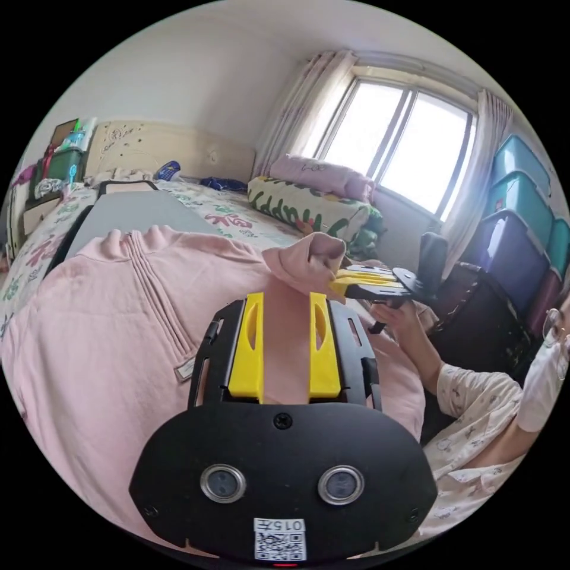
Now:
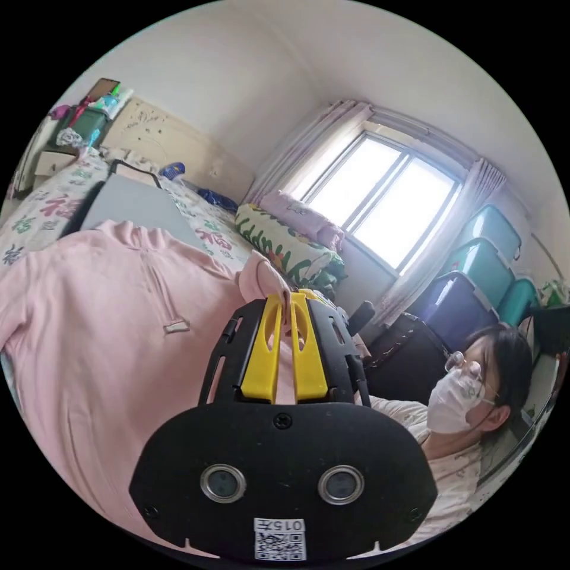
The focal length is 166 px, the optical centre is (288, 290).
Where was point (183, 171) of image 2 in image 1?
[178, 168]
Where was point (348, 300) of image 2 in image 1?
[394, 255]
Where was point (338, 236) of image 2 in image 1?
[369, 185]
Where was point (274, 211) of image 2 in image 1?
[288, 176]
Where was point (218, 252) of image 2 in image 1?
[238, 233]
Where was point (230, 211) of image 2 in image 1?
[241, 192]
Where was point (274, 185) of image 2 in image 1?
[279, 152]
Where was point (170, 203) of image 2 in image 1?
[172, 200]
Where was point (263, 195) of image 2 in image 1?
[270, 164]
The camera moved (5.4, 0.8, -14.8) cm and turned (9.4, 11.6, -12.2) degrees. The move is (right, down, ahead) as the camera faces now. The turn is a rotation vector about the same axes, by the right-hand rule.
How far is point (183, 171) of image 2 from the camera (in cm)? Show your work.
In image 1: (178, 168)
Lens distortion: too large to triangulate
Depth by eye ≈ 145.9 cm
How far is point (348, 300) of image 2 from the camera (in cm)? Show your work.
In image 1: (394, 255)
Lens distortion: too large to triangulate
Depth by eye ≈ 159.8 cm
